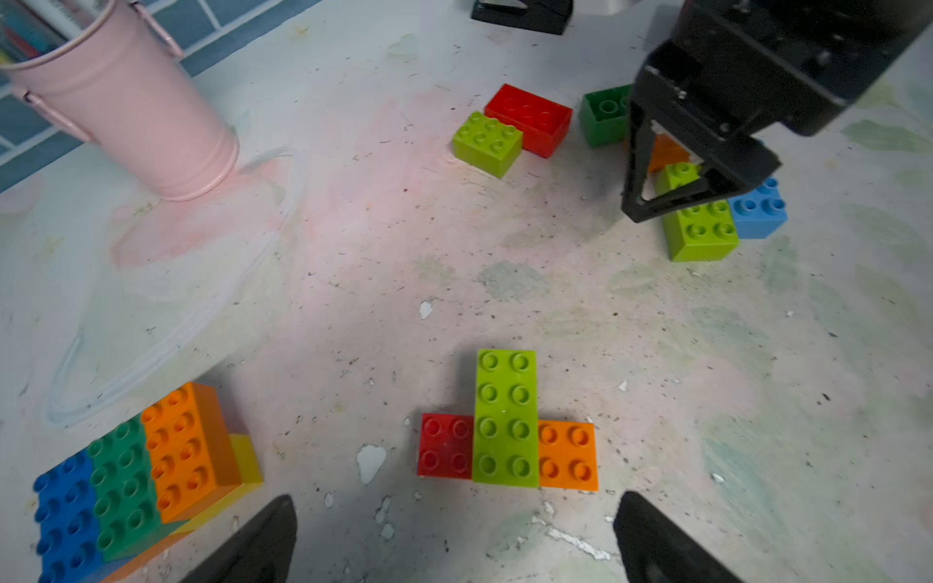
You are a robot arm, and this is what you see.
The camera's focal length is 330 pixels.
Numbering the items starting from the image's right edge, which gets number 1, the blue brick @ <759, 213> or the orange brick @ <196, 472>? Answer in JSON.
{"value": "the blue brick"}
If the arm is centered on the blue brick @ <759, 213> and needs to be centered on the orange brick @ <196, 472>, does it move left or right in the camera view? Answer in JSON.
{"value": "left"}
In a y-up frame laid over the photo, is the y component of the offset vector from the blue brick @ <759, 213> toward the orange brick @ <196, 472> negative or positive? Answer in JSON.
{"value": "negative"}
